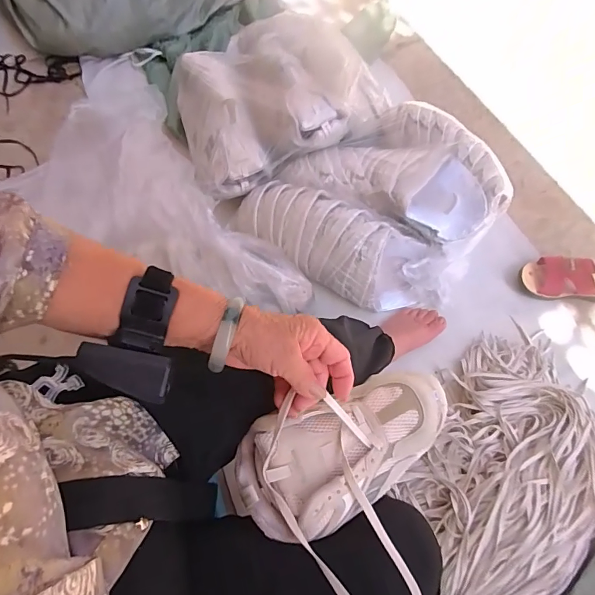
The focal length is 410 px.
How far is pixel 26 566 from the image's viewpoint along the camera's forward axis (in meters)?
0.168

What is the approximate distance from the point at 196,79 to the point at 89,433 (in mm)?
800

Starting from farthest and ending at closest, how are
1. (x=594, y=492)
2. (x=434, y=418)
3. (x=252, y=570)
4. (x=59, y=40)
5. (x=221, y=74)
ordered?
(x=59, y=40)
(x=221, y=74)
(x=594, y=492)
(x=434, y=418)
(x=252, y=570)

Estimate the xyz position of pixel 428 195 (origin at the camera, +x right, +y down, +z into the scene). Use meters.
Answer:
(0.247, -0.194, 0.794)

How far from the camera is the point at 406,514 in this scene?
441mm

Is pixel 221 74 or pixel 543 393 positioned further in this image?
pixel 221 74

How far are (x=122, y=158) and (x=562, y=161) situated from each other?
2341 millimetres

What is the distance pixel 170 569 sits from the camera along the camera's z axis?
29.4 centimetres

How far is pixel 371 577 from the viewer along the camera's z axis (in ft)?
1.447

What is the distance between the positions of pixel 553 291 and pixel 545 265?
2.42 inches

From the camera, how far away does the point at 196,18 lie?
1.113 meters

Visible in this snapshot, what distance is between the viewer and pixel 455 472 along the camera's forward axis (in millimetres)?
731

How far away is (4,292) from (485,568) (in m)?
0.762

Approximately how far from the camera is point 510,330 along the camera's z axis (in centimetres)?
87.1

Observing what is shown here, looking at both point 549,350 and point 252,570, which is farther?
point 549,350

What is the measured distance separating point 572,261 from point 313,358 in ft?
2.557

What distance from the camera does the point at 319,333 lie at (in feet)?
1.124

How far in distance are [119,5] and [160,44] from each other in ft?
0.396

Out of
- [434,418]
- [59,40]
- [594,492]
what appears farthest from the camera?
[59,40]

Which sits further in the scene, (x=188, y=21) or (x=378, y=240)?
(x=188, y=21)

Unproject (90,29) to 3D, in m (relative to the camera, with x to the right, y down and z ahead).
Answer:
(-0.519, -0.670, 0.997)

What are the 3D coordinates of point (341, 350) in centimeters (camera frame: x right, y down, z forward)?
(3.7, 4.5, 35.2)

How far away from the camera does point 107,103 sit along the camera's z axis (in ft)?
2.725
